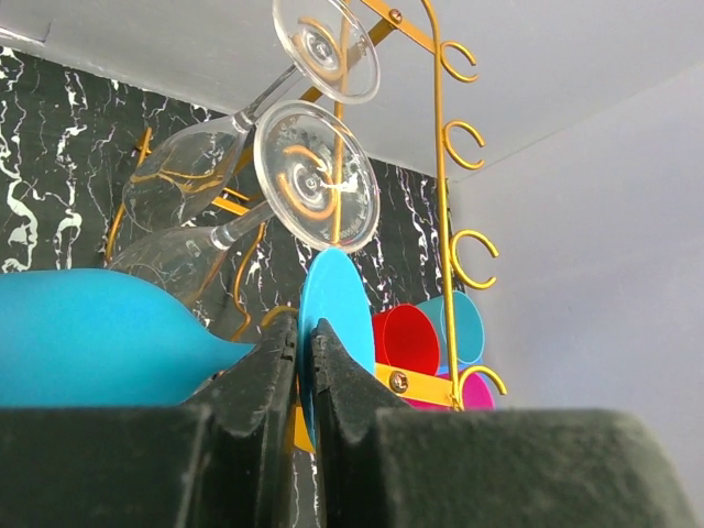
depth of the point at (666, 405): 71 centimetres.
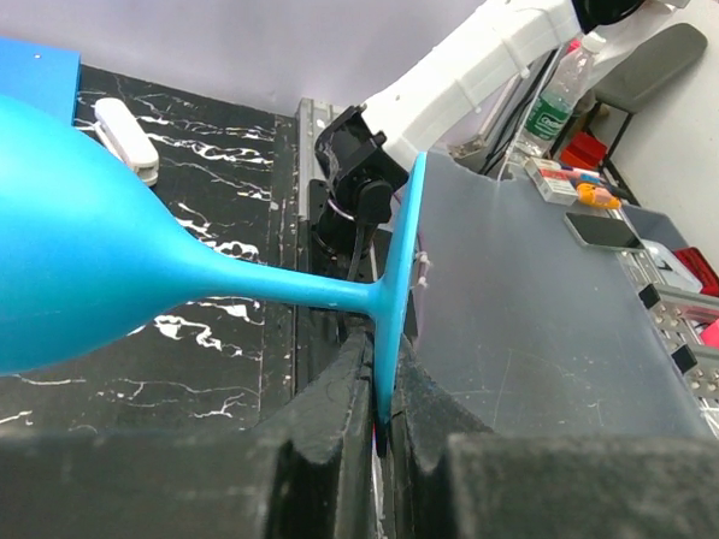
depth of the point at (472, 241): 69 centimetres.
